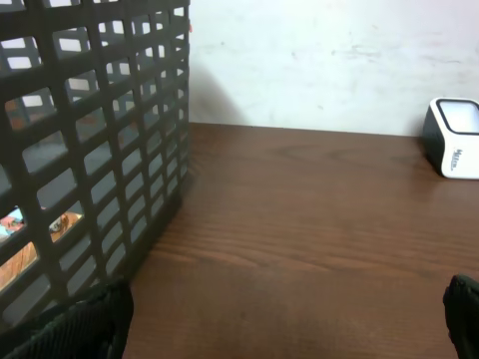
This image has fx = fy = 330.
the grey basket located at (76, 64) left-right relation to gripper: left
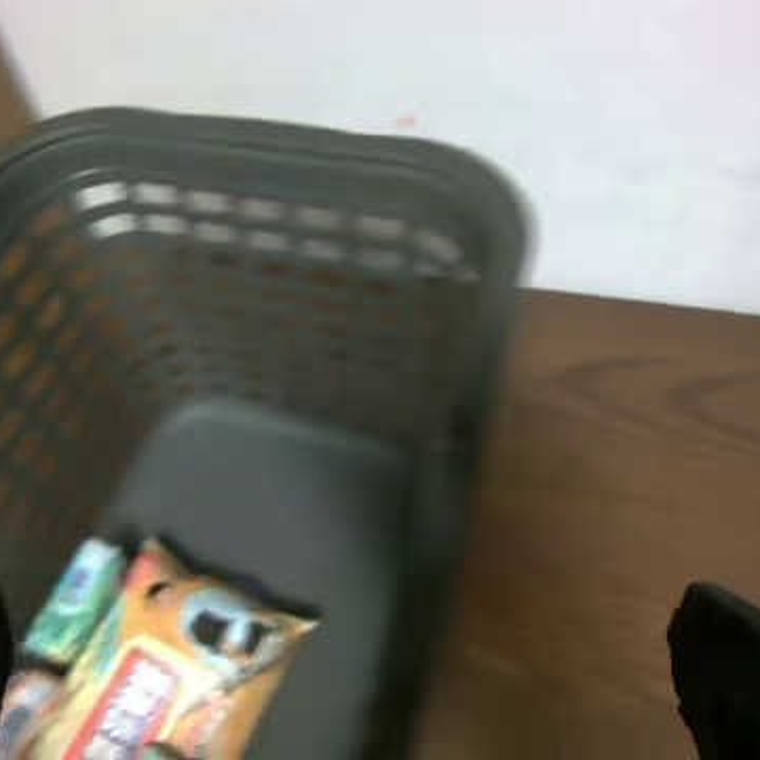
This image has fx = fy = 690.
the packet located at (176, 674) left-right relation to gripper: left
